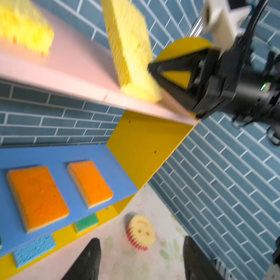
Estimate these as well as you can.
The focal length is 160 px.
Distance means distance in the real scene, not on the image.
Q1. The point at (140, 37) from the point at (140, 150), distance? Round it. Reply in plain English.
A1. The Euclidean distance from the point at (140, 37) to the point at (140, 150) measures 13 inches.

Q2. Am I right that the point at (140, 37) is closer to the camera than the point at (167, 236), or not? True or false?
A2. true

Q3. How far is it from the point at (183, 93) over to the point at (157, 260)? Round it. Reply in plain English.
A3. From the point at (183, 93) to the point at (157, 260) it is 21 inches.

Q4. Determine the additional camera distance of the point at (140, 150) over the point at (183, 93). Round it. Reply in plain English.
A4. The range offset of the point at (140, 150) beyond the point at (183, 93) is 12 inches.

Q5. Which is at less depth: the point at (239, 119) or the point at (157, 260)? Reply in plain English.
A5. Of the point at (239, 119) and the point at (157, 260), the camera is closer to the point at (239, 119).

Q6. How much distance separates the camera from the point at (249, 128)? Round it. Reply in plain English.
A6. The point at (249, 128) lies at roughly 24 inches from the camera.

